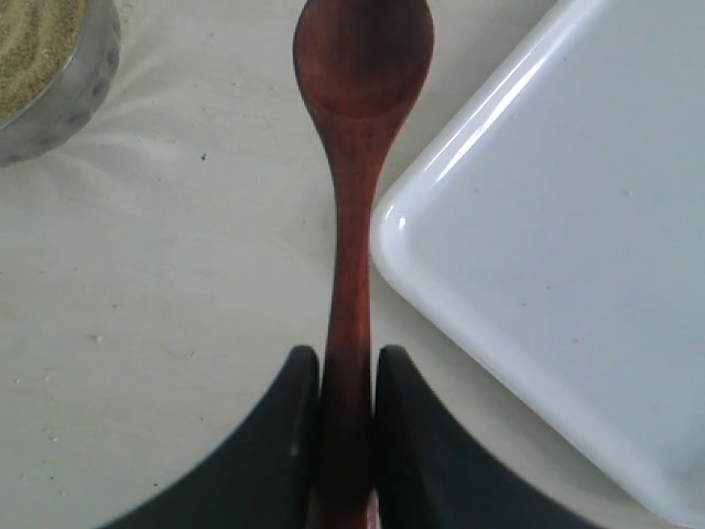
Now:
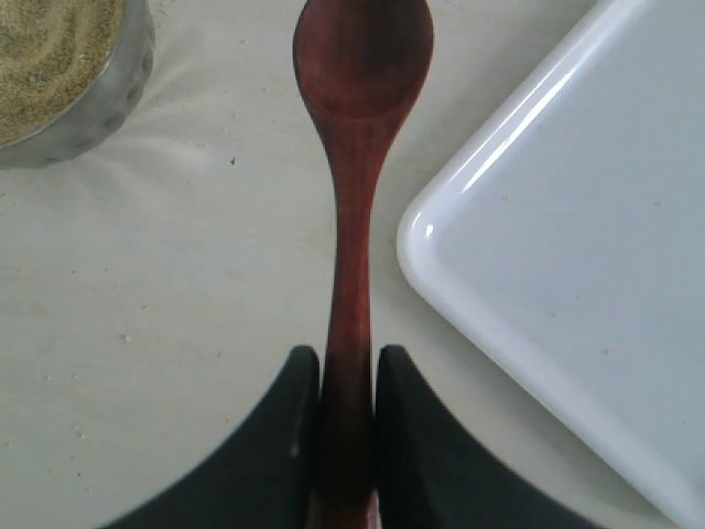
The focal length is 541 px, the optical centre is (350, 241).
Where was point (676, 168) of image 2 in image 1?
[644, 156]
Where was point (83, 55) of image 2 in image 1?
[46, 50]
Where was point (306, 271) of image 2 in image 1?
[280, 266]
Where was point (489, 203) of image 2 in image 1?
[462, 194]
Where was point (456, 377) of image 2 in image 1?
[432, 368]
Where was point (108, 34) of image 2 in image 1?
[72, 28]
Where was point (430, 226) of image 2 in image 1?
[402, 218]
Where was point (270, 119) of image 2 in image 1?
[241, 114]
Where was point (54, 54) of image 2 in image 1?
[17, 49]
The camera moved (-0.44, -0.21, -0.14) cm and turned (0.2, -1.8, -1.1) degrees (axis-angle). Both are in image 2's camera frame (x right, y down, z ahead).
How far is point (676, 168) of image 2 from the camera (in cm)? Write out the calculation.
Same point in image 1: (644, 156)
Lens distortion: small
Corrected for the turn = (644, 156) rotated by (-0.2, 1.8, 1.1) degrees = (668, 162)
Shift in x = 668 - 676 = -8 px, too small to triangulate
Depth ≈ 25.9 cm
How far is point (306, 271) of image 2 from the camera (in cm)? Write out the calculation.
Same point in image 1: (280, 266)
Lens distortion: small
Corrected for the turn = (280, 266) rotated by (-0.2, 1.8, 1.1) degrees = (297, 267)
Shift in x = 297 - 306 = -9 px, too small to triangulate
Depth ≈ 27.5 cm
